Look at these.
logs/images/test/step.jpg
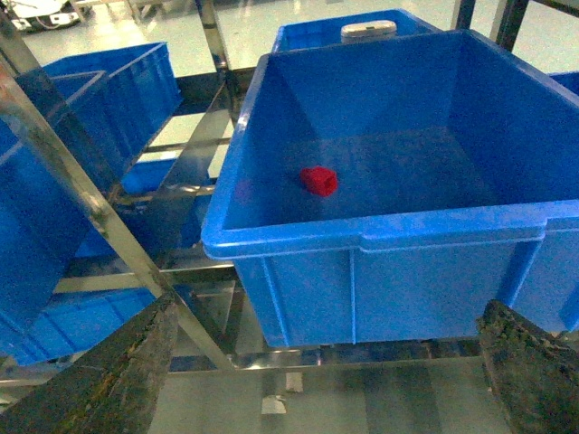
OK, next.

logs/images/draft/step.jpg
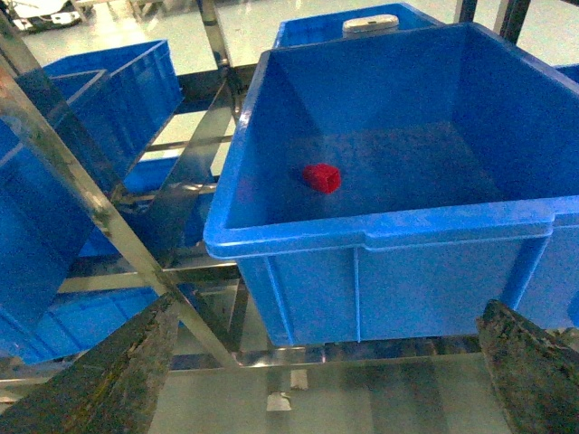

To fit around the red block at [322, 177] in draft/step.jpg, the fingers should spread 63 millimetres.
